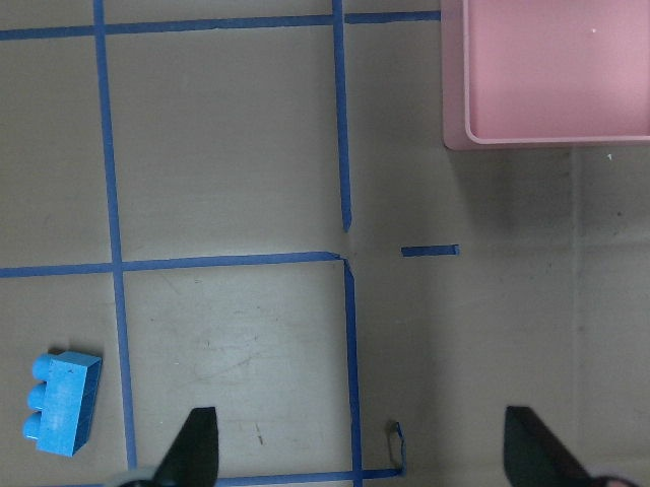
| claw tip to the blue block at (x=62, y=402) distance (millimeters) | 424 |
